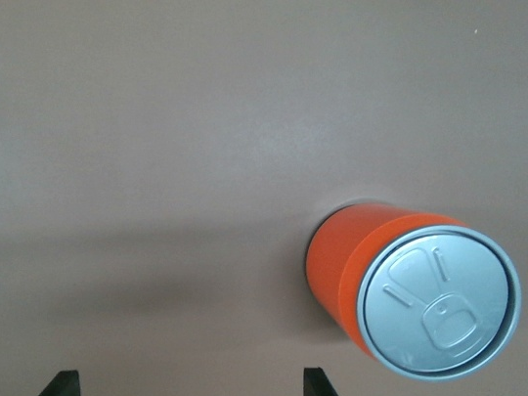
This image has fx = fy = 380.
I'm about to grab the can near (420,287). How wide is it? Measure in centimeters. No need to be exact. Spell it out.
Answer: Sixteen centimetres
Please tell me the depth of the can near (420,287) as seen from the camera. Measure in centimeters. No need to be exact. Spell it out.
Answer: Thirty-eight centimetres
